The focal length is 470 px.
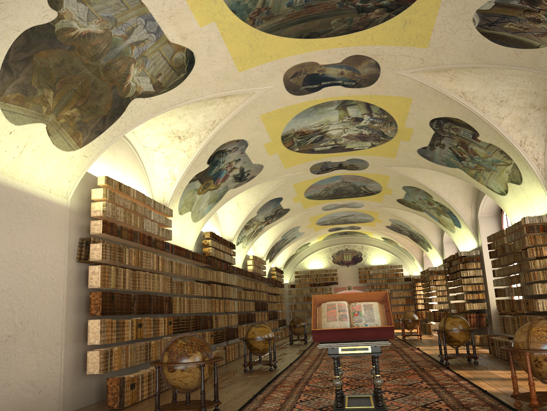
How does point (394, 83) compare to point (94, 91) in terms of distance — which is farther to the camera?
point (394, 83)

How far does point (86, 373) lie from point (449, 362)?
10.2 m

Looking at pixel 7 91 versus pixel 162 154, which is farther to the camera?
pixel 162 154

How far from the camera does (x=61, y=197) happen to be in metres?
9.45

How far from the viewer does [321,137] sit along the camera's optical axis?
53.1ft

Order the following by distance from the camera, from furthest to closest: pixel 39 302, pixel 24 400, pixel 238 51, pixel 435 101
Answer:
1. pixel 435 101
2. pixel 238 51
3. pixel 39 302
4. pixel 24 400

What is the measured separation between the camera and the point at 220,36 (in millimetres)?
9496

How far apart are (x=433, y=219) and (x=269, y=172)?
33.3ft

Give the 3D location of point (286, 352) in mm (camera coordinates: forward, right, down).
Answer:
(20480, 543, 5931)

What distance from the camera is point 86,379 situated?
997 cm

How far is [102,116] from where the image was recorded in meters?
9.51

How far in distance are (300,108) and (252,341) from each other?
708cm

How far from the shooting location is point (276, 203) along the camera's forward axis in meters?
22.7

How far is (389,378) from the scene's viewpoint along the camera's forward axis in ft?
37.3

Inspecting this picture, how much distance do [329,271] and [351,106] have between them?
2495cm

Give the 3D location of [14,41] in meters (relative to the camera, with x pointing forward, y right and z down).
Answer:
(6.95, -3.80, -2.54)

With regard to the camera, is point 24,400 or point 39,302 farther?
point 39,302

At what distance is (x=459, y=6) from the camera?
878 centimetres

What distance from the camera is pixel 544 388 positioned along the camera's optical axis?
9.32 meters

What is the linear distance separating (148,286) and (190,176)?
3921mm

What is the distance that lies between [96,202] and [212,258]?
7962 mm

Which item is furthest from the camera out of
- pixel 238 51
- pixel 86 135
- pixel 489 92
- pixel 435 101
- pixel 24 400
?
pixel 435 101

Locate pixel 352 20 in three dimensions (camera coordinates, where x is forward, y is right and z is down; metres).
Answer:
(9.68, 1.62, -3.98)
